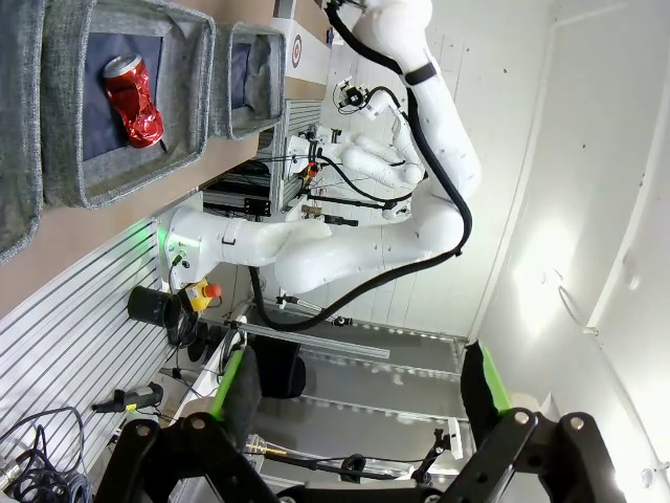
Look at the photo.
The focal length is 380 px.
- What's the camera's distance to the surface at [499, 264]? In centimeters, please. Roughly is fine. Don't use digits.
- Three hundred seventy-six centimetres.
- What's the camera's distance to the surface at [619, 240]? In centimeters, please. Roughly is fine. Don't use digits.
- One hundred eighty-eight centimetres.
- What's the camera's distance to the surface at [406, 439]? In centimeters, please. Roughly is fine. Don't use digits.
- Two hundred ninety-two centimetres.
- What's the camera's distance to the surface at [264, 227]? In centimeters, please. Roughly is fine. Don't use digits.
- Ninety centimetres.
